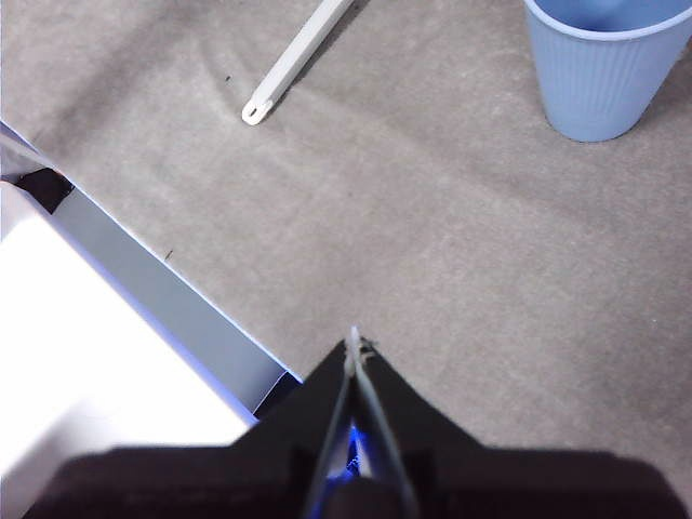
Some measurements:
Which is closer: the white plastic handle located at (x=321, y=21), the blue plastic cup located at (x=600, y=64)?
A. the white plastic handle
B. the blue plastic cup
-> B
